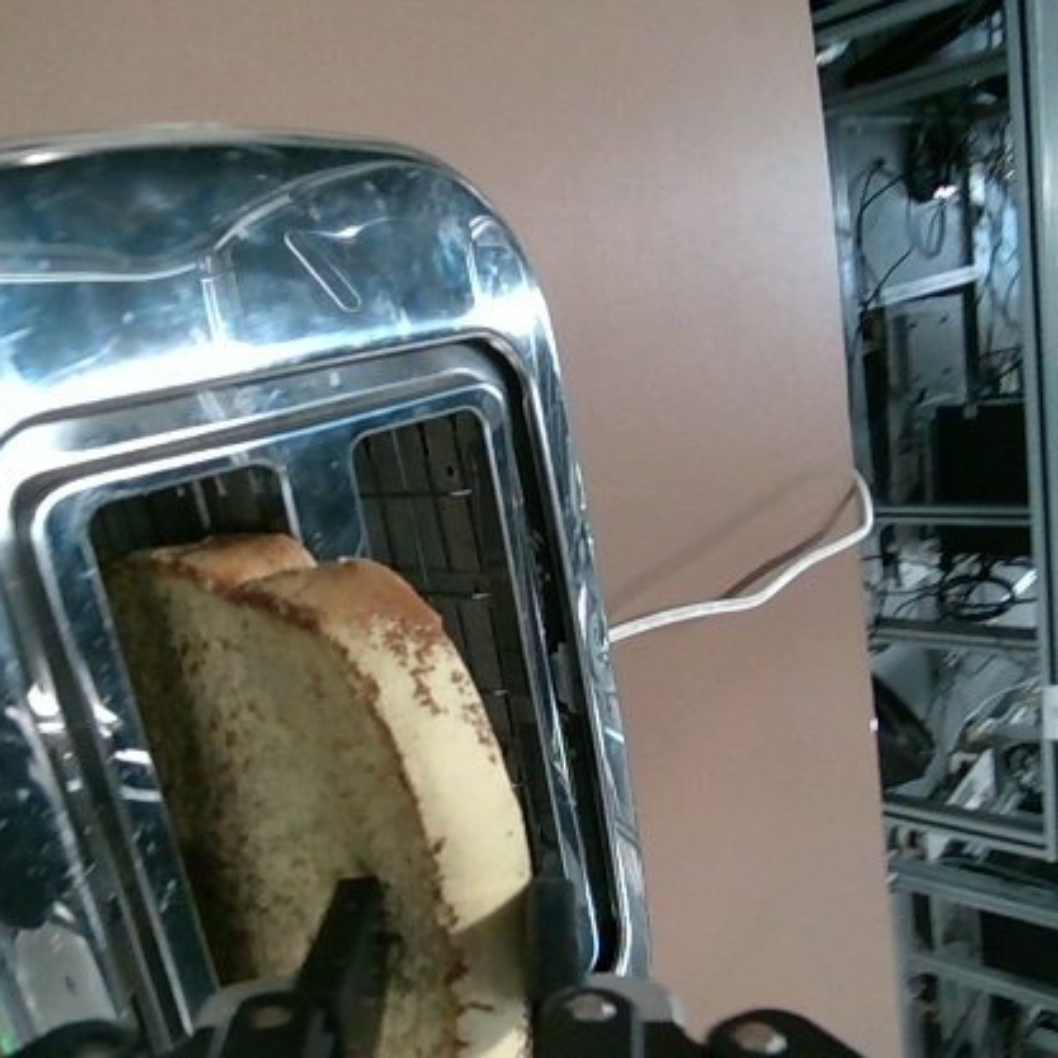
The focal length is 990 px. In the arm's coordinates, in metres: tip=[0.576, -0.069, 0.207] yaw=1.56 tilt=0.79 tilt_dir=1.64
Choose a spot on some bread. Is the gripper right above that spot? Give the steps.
Bread: pixel (336, 800)
Spot straight below the gripper: (453, 932)
Error right in the image ~ -0.017 m
Error up in the image ~ 0.025 m
Image right, in the arm's axes = (cos(yaw), sin(yaw)) = (cos(1.56), sin(1.56)) = (0.011, 1.000)
Image up, in the arm's axes = (-sin(yaw), cos(yaw)) = (-1.000, 0.011)
Move = error right * image right + error up * image up = -0.017 * (0.011, 1.000) + 0.025 * (-1.000, 0.011) = (-0.025, -0.017) m
Target = tip + move = (0.576, -0.069) + (-0.025, -0.017) = (0.551, -0.086) m
Distance to move = sqrt((-0.025)**2 + (-0.017)**2) = 0.030 m
Lined up (within 0.02 m)? 0.030 >= 0.02, so no
